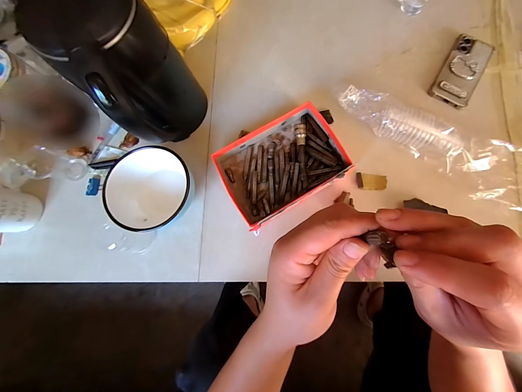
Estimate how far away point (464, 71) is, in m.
0.503
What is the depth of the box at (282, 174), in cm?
45.7
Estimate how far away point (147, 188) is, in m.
0.400
